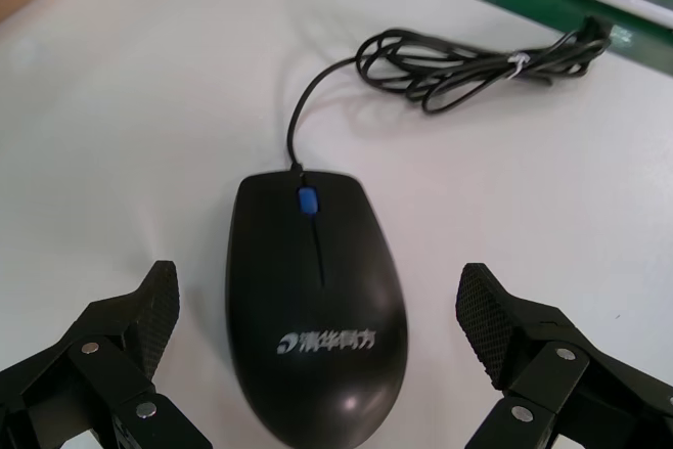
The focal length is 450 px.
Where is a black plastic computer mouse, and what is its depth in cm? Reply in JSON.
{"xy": [314, 298], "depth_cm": 14.3}
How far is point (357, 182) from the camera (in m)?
0.188
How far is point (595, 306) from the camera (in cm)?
19.1
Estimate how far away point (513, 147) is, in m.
0.229
